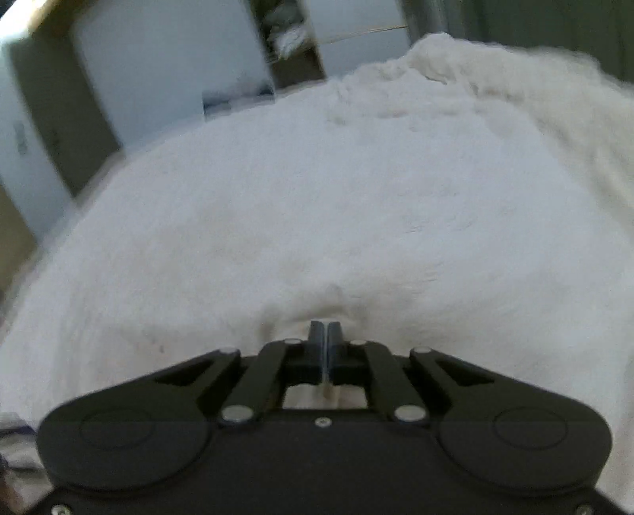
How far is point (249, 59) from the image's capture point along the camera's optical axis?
5.675 ft

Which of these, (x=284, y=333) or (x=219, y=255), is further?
(x=219, y=255)

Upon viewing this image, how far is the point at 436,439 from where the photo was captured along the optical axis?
0.159 feet

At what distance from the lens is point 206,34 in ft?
5.150

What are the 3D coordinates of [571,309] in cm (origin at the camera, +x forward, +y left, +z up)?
(16.7, -18.9, -3.1)

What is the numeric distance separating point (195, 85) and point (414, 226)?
2.384 m

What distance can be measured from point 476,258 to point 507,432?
8.04 inches

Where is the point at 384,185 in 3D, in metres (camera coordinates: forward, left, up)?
(0.323, -0.068, 0.095)

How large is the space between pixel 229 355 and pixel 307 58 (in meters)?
2.117

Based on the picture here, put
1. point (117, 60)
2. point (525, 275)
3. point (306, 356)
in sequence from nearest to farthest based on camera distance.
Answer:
point (306, 356) < point (525, 275) < point (117, 60)

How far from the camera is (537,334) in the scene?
0.166 metres

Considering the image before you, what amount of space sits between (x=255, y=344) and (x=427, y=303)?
5.12 inches

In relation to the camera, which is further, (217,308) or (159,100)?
(159,100)

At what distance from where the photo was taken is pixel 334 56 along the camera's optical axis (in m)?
1.605

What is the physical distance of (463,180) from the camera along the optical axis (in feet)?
0.991

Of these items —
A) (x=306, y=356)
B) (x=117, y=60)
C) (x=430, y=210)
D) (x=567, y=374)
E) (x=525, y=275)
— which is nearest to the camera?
(x=306, y=356)

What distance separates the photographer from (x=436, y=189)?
0.976ft

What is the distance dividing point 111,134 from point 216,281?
2.932 metres

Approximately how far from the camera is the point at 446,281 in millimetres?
218

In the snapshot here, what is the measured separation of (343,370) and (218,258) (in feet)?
0.797

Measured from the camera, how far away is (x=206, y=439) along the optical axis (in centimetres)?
4.8

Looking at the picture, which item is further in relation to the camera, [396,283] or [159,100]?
[159,100]

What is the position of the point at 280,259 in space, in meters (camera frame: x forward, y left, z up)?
(0.275, 0.041, 0.009)
